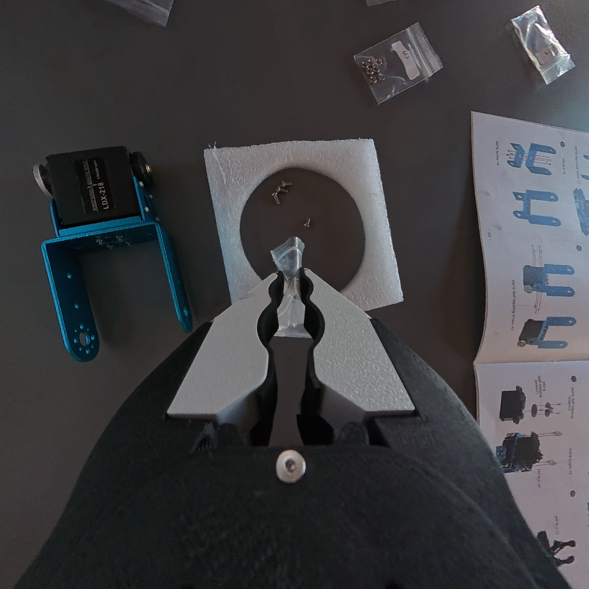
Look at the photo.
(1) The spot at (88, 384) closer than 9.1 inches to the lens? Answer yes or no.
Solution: yes
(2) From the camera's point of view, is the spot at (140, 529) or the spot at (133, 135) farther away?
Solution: the spot at (133, 135)
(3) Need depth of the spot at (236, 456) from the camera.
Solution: roughly 2 inches
